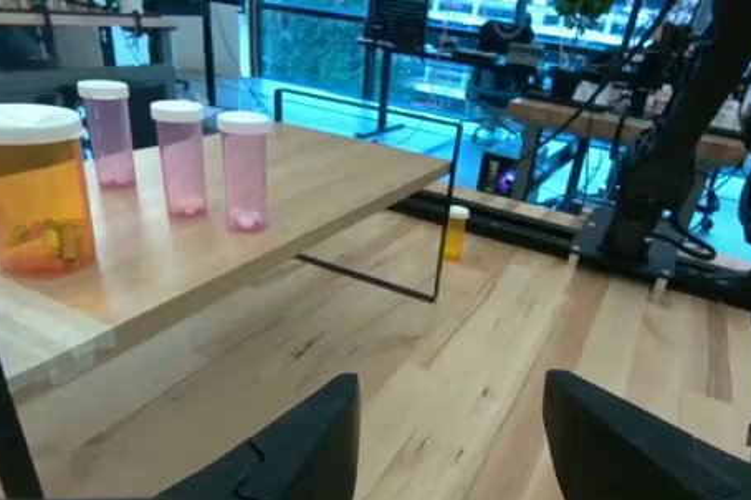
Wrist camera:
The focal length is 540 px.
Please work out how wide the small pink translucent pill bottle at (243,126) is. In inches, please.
roughly 0.9 inches
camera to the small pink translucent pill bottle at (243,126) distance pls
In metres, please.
roughly 0.277 metres
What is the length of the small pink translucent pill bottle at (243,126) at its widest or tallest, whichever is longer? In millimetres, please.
roughly 64 millimetres
